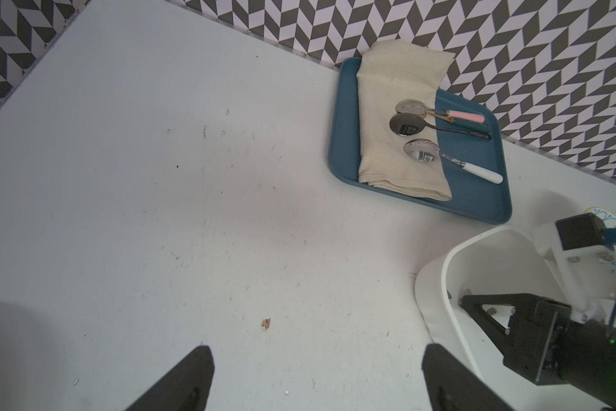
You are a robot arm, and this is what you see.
Operator: Would the blue tray at (x=480, y=200) get closer to the centre if the camera's view shifted left?
Robot: no
Operator: To get the blue tray at (x=480, y=200) out of the picture by the shortest sideways route, do I slide it left or right?
Robot: right
Operator: For a narrow frame that holds only half the photo, right or left, which half should go in so the part of the beige cloth at (x=402, y=70) is included?
Robot: right
